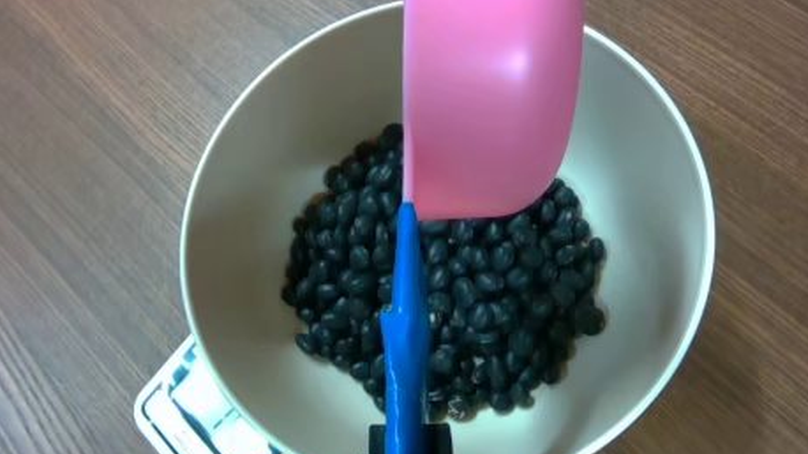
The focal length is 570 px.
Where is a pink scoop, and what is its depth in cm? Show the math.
Position in the image: (493, 16)
Opposite edges: (404, 92), (576, 92)
Size in the image = 576 − 404 = 172 px
Real size ≈ 3.6 cm
Distance = focal length × real size / size in the image = 570 × 3.6 / 172 = 11.9 cm
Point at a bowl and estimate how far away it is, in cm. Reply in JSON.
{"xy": [320, 101], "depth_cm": 22.3}
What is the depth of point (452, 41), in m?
0.111
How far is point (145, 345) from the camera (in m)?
0.297
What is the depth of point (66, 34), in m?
0.364
